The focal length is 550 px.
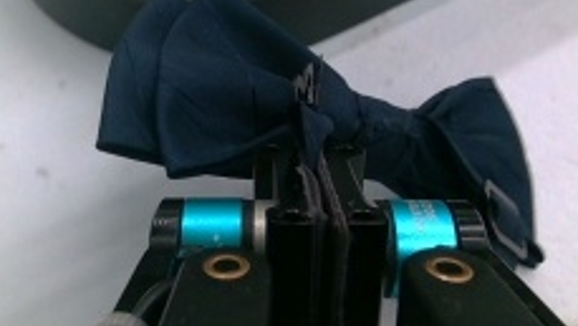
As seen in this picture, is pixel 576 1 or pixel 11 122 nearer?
pixel 11 122

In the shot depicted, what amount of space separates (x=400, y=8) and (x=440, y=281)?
14.1 centimetres

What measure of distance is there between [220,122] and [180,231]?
0.037m

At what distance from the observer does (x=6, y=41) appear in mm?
177

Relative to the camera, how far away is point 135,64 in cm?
11.2

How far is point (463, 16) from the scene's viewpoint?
0.636ft

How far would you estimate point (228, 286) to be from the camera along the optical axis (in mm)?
68

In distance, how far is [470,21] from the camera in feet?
0.632

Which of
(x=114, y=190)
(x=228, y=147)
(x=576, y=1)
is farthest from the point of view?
(x=576, y=1)

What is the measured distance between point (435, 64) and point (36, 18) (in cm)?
13.6

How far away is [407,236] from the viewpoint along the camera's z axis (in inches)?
3.39

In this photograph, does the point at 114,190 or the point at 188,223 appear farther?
the point at 114,190

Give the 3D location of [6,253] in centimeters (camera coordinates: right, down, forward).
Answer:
(-7.8, 2.5, 14.6)

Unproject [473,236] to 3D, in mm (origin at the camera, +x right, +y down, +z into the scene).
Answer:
(28, 11, 87)

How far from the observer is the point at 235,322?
0.203 feet

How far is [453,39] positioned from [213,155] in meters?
0.109

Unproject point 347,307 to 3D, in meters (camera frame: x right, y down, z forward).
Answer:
(0.009, 0.022, 0.084)

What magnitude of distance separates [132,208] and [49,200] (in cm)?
2.4

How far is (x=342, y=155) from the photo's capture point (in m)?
0.107

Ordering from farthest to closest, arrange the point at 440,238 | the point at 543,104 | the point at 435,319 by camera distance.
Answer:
the point at 543,104 > the point at 440,238 > the point at 435,319

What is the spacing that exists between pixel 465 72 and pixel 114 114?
12.0 cm

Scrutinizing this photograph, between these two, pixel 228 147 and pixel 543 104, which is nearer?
pixel 228 147

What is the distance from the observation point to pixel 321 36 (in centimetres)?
18.1
